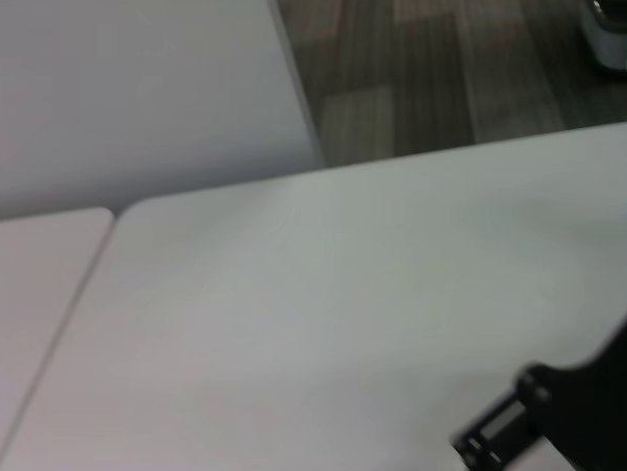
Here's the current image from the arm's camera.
How far is the spot at (378, 126) from me, looking through this camera (m)? -> Depth: 2.01 metres.
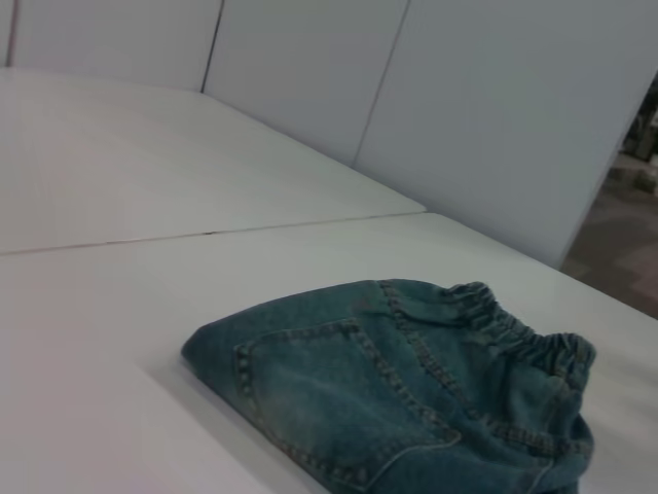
How far is the spot at (239, 353) from me, looking through this camera (m)? -> Depth: 0.40 metres.
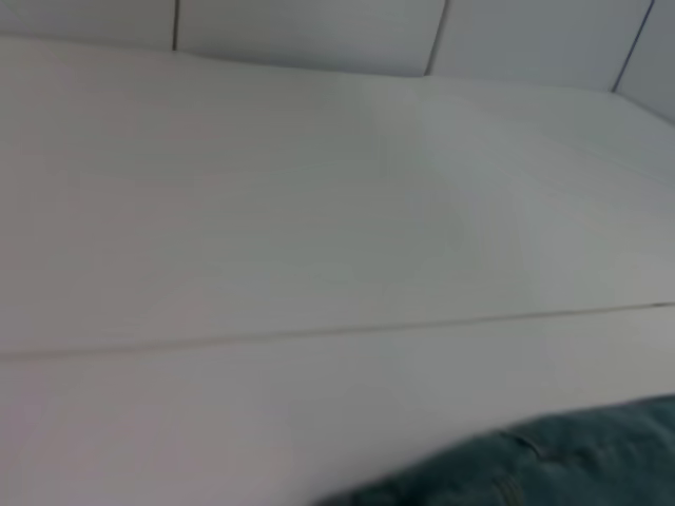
How far is the spot at (115, 30) from me, looking through this camera (m)? -> Depth: 0.83 metres.
